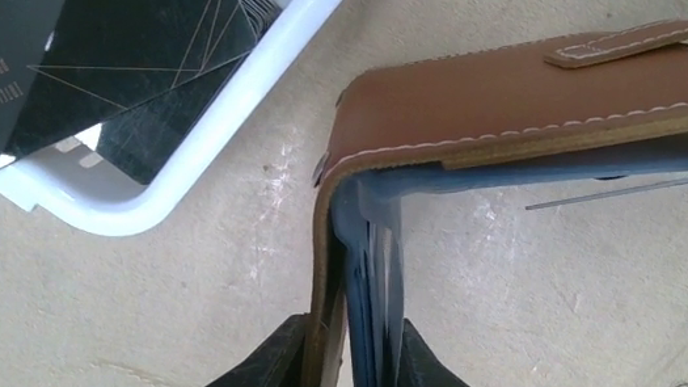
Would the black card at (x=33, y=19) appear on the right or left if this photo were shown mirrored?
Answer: right
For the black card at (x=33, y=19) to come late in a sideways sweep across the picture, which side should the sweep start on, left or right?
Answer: right
